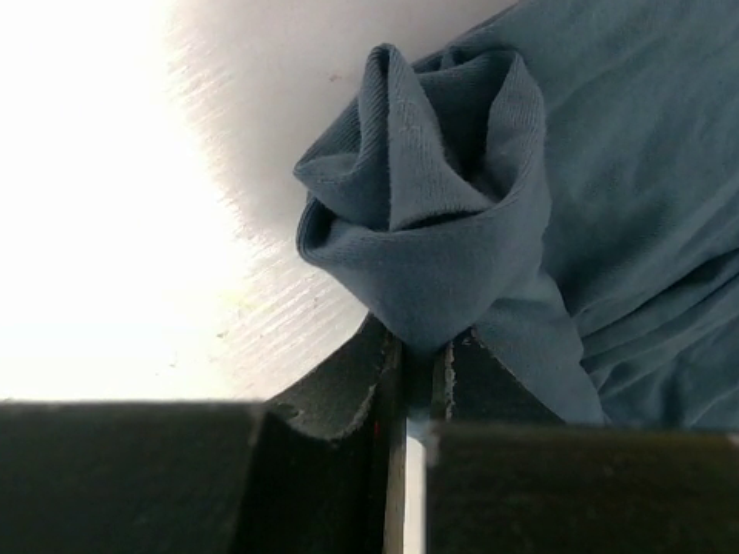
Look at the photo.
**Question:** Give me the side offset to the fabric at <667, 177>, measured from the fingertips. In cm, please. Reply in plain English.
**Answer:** Around 6.4 cm right.

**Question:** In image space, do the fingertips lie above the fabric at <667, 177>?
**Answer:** No.

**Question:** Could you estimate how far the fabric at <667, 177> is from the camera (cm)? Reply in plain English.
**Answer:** It's about 16.5 cm away.

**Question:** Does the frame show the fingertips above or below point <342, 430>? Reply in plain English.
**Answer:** The fingertips appear above point <342, 430> in the frame.

